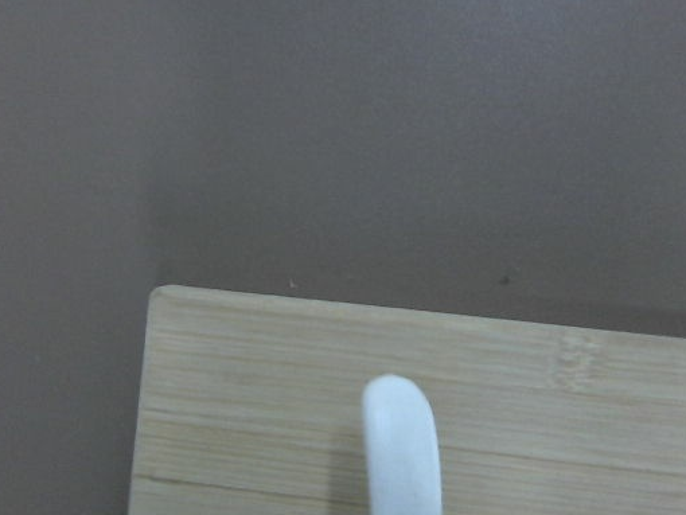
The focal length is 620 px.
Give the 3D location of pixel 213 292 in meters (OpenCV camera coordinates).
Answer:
(-0.045, 0.012, 0.217)

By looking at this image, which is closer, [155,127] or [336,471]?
[336,471]

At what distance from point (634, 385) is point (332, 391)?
0.098 meters

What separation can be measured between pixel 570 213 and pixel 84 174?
0.587 feet

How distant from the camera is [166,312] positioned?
0.216m

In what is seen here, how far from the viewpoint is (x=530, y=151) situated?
0.219 metres

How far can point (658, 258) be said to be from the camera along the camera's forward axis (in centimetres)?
21.6

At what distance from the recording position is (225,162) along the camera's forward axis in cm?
22.9

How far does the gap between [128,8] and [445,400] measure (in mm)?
182

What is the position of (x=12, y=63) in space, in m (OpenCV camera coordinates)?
(-0.125, -0.073, 0.234)

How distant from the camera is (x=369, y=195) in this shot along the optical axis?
225mm

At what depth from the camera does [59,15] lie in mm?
232

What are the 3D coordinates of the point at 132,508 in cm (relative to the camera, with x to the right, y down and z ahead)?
(-7.2, 8.6, 21.7)

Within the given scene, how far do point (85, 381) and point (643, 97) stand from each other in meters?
0.227

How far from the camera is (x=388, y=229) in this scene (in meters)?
0.224

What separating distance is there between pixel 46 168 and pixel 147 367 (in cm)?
8.6

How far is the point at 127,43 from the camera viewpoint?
0.231 metres

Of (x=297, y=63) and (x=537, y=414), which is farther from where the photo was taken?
(x=297, y=63)

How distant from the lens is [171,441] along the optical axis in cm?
21.5

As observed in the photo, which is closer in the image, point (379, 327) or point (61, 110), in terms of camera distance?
point (379, 327)

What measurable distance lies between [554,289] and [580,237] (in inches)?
0.81
